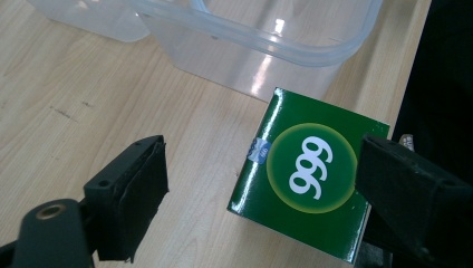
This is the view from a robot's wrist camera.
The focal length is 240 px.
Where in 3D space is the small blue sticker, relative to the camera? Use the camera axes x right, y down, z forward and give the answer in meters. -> [0.015, 0.009, 0.152]
